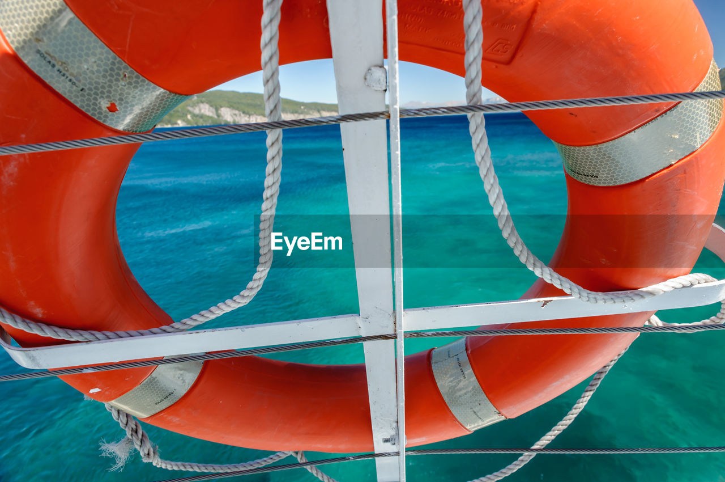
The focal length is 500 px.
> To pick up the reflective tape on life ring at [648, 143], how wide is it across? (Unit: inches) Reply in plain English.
roughly 1.6 inches
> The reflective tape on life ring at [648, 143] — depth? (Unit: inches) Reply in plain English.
It's about 17.0 inches away.
